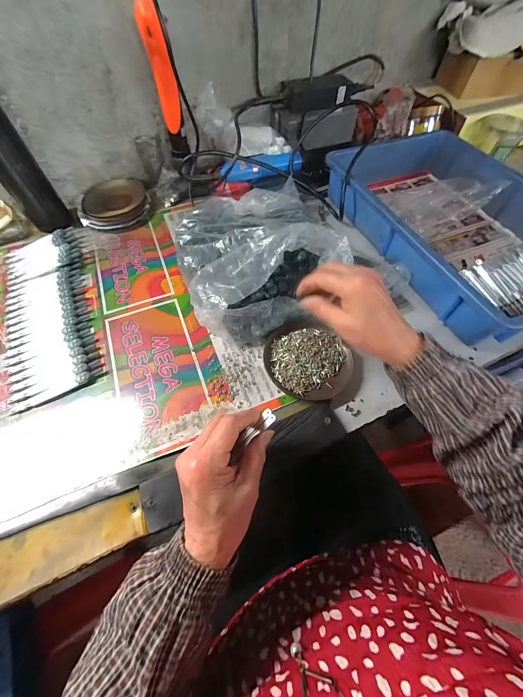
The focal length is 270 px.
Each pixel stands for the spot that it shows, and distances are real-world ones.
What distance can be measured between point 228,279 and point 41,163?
0.42m

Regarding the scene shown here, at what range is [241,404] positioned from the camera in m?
0.34

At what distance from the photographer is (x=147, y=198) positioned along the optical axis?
1.749 feet

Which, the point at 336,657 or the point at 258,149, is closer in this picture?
the point at 336,657

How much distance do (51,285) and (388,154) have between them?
0.69 metres

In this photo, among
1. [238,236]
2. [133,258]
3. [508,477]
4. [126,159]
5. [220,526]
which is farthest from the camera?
[126,159]

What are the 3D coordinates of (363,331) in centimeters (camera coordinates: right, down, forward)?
(9.8, -1.6, 25.8)

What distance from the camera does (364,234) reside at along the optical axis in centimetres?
49.6

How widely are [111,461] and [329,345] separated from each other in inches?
11.68

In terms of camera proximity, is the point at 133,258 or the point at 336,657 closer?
the point at 336,657

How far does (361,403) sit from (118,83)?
0.64m

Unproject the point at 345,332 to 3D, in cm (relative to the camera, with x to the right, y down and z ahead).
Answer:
(8.5, -1.6, 27.1)

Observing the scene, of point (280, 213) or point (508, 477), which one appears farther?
point (280, 213)

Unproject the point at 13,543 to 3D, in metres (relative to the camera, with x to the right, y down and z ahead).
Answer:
(-0.241, 0.189, 0.262)

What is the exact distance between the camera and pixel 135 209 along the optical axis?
0.53m

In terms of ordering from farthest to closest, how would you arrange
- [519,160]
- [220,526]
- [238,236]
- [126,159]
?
[519,160] → [126,159] → [238,236] → [220,526]

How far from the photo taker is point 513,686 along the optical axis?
163 mm

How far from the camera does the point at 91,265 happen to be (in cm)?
46.1

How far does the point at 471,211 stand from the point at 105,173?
0.71 meters

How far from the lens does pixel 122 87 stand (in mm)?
456

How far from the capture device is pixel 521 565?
23.6cm

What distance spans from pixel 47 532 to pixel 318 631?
27.2 centimetres

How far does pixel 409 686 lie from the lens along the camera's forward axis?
0.602 feet
